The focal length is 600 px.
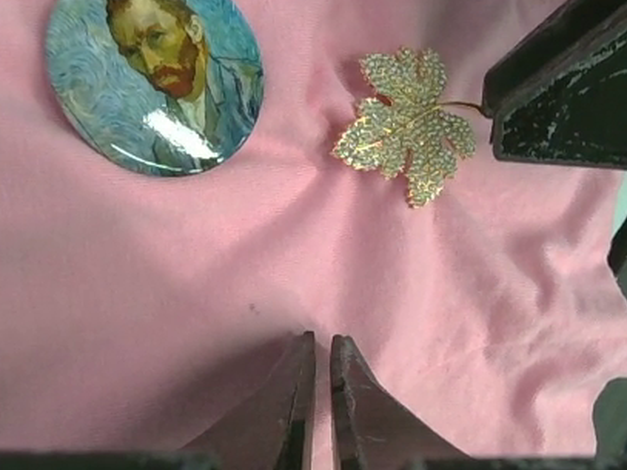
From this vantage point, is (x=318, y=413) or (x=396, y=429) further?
(x=318, y=413)

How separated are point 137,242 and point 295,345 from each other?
42 millimetres

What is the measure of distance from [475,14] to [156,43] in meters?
0.098

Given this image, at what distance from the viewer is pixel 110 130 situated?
11.9 centimetres

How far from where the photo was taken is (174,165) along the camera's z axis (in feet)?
0.413

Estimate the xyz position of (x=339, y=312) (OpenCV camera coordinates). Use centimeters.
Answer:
(0.7, 2.0, 15.4)

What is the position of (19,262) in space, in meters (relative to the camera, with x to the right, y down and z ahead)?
(-0.054, 0.005, 0.112)

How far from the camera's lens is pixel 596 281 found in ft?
0.670

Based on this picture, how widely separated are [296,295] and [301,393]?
0.042 metres

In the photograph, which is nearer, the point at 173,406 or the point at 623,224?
the point at 173,406

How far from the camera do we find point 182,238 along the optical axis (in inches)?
5.14

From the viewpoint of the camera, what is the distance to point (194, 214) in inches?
5.20

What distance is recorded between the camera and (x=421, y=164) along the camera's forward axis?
160 mm

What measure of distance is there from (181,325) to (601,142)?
4.01 inches

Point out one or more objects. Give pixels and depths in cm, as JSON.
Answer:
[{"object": "round portrait badge", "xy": [154, 65], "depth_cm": 12.3}]

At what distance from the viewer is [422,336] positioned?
0.550ft

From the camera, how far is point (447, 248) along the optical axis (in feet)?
0.563

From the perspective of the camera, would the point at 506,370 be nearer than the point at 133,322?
No
